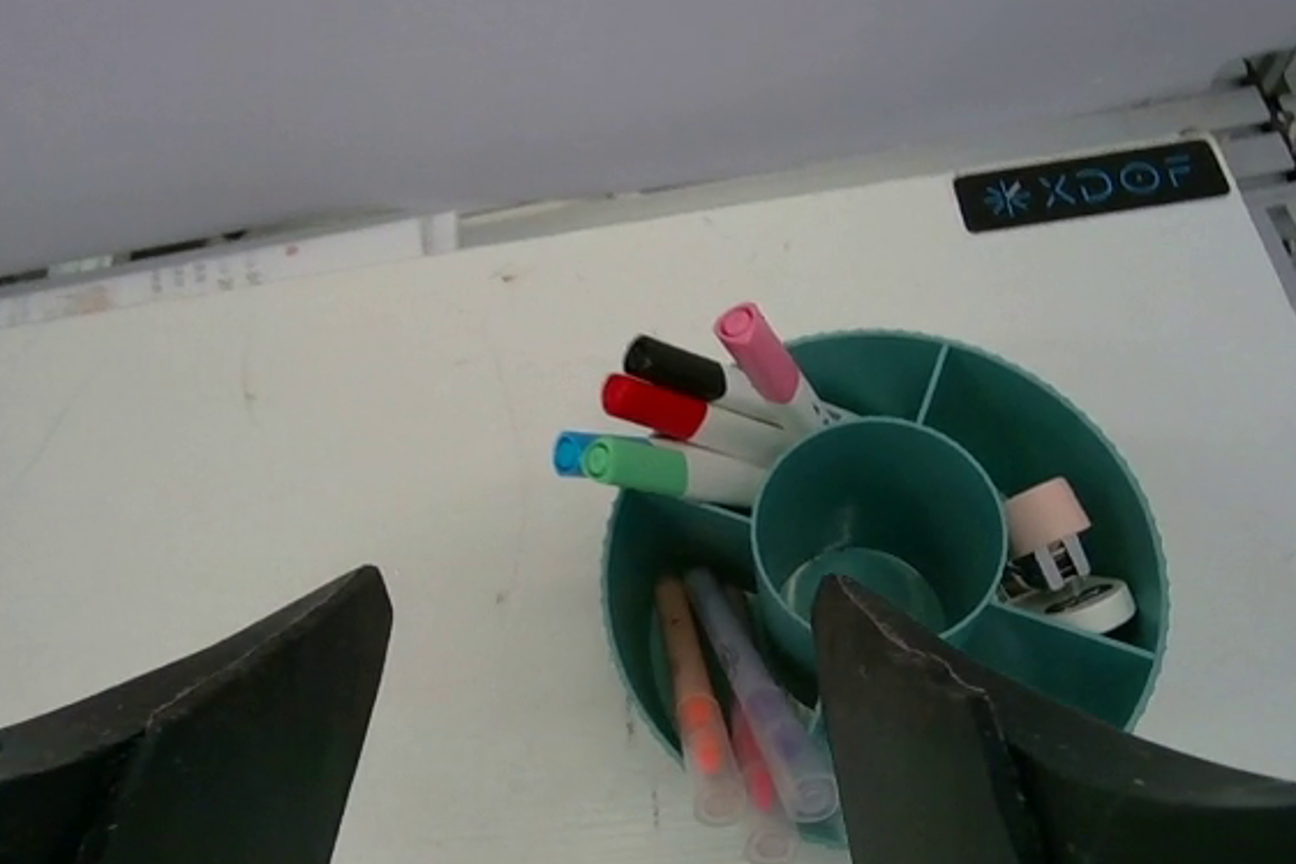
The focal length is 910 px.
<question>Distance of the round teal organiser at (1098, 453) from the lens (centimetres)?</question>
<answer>24.8 centimetres.</answer>
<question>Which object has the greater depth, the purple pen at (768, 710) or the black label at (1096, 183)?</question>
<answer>The black label.</answer>
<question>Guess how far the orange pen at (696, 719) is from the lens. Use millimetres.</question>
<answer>233 millimetres.</answer>
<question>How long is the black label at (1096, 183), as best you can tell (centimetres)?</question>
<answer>11.3 centimetres.</answer>
